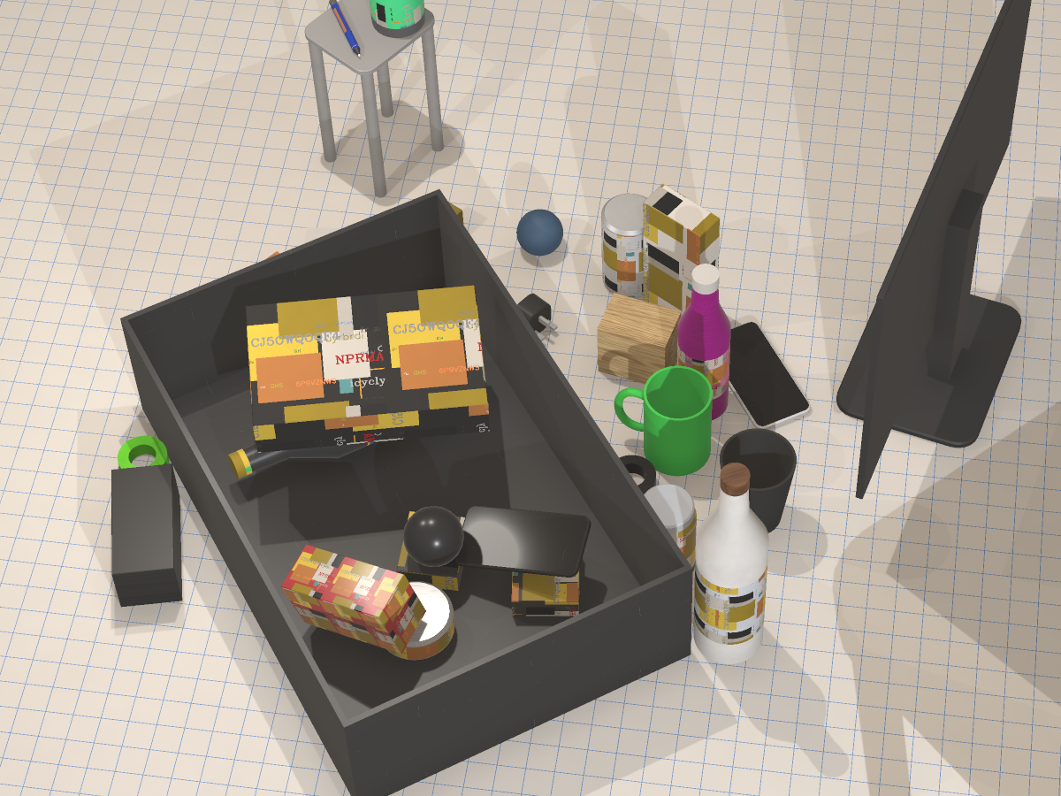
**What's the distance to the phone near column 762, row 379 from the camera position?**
3.17 m.

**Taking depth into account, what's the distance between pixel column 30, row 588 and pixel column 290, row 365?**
0.39 m.

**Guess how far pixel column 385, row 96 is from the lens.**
3.42 m.

